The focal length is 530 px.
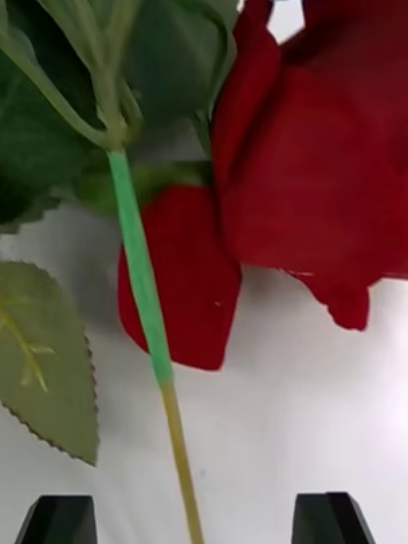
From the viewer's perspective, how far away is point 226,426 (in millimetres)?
148

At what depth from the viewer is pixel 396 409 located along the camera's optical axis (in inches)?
6.30

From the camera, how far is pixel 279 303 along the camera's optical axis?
0.517 ft

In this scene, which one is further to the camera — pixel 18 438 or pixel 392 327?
pixel 392 327

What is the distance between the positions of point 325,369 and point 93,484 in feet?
0.237

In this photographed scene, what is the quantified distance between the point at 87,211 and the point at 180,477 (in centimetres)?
7.8

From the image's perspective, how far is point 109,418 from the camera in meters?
0.141

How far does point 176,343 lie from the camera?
132 mm

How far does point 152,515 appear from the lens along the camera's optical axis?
140 millimetres

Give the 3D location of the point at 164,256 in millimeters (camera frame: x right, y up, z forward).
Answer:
(-9, 4, 124)

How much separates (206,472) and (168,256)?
62mm

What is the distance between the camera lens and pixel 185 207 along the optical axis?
0.404 ft

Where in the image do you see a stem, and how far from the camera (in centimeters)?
(183,461), 14.4 centimeters

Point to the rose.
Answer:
(337, 181)

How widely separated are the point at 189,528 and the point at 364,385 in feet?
0.210

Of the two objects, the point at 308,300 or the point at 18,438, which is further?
the point at 308,300

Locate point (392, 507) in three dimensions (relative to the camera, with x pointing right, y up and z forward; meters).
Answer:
(0.054, -0.067, 0.155)

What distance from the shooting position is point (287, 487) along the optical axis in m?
0.149
